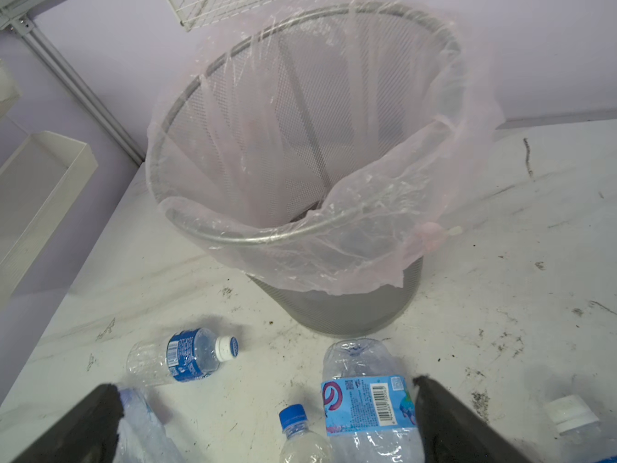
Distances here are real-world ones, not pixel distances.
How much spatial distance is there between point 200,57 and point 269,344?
0.36m

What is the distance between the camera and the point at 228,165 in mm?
373

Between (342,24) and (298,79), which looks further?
(298,79)

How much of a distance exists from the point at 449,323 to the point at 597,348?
129 millimetres

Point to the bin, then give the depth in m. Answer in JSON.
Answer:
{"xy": [303, 235], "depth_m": 0.183}

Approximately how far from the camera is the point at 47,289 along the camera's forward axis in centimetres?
61.5

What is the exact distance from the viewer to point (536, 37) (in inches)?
17.82

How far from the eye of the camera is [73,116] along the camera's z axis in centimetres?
65.3

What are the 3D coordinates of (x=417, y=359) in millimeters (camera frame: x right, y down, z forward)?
(124, 141, 394)

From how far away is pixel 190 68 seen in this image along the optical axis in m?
0.32

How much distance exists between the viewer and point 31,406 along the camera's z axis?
49.1 cm

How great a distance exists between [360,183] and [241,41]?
25.1 centimetres

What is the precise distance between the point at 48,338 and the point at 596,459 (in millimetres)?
814

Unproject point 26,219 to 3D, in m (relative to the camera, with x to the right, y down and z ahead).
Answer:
(-0.571, -0.022, 0.545)

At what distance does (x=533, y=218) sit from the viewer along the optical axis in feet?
1.47

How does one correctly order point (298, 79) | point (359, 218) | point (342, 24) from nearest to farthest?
1. point (359, 218)
2. point (342, 24)
3. point (298, 79)

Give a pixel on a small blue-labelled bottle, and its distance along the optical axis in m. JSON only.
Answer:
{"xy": [184, 356], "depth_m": 0.402}

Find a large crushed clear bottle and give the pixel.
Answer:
(365,411)

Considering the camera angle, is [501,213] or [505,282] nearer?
[505,282]

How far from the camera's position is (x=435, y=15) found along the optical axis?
25.0 centimetres
